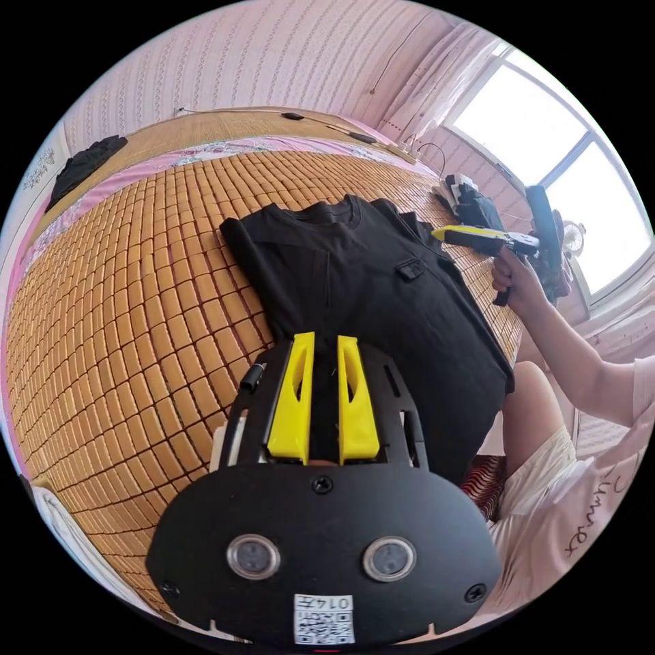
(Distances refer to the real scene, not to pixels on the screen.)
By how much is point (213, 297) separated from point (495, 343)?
48.9 cm

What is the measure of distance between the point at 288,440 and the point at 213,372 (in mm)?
135

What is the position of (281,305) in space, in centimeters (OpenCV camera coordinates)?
(-5.2, -3.1, 20.1)

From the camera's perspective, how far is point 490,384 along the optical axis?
27.8 centimetres

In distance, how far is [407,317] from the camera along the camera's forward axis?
25.8 centimetres

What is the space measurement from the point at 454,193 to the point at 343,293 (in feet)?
2.020

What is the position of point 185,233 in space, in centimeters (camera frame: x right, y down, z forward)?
(-19.6, -13.7, 19.4)

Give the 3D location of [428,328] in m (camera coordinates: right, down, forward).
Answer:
(0.147, -0.009, 0.265)

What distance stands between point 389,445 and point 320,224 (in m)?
0.294

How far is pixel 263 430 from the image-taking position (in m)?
0.064

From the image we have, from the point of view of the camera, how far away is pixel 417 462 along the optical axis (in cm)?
5.5

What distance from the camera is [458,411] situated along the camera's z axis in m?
0.233

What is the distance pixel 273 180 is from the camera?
289 mm

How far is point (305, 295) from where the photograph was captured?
0.218 meters

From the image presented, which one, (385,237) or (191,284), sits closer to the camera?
(191,284)

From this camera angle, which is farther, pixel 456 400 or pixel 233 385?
pixel 456 400

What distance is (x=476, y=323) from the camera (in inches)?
12.27

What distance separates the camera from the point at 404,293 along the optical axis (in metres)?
0.274

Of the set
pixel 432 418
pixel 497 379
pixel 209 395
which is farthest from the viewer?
pixel 497 379

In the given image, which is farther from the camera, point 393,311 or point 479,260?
point 479,260

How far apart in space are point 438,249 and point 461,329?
0.626ft

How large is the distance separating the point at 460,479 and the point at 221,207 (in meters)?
0.557

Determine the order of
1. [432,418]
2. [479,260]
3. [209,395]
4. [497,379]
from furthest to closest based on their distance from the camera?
[479,260], [497,379], [432,418], [209,395]
